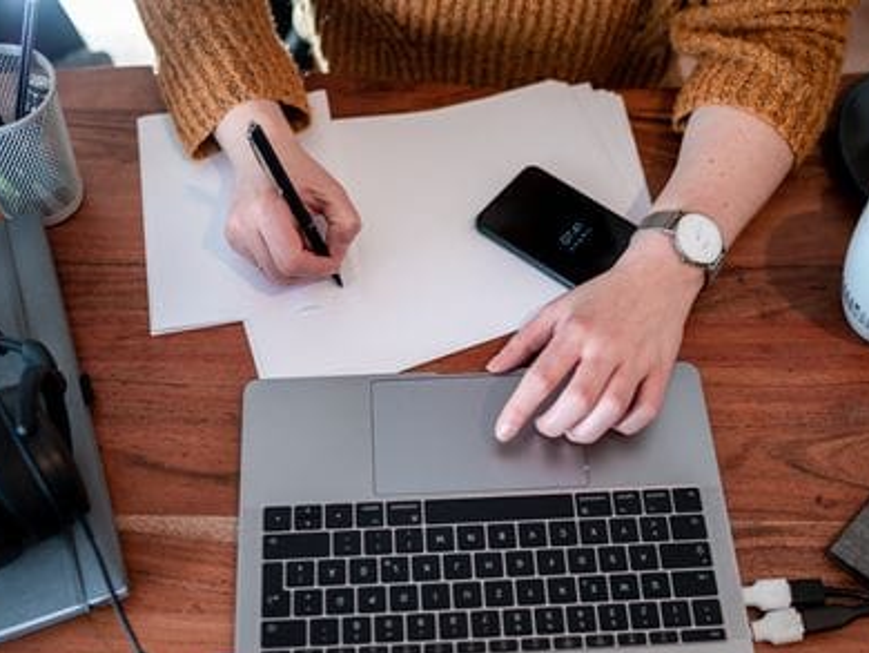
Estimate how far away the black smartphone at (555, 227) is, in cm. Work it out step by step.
Edge pixels: (498, 192), (614, 265)
Actual span across the line of sight ≈ 11.6 cm
Span in the image = √((614 - 498)² + (265 - 192)²) = 137 px
Focal length ≈ 910 px
Depth = focal length × actual span / span in the image = 910 × 11.6 / 137 = 77.1 cm
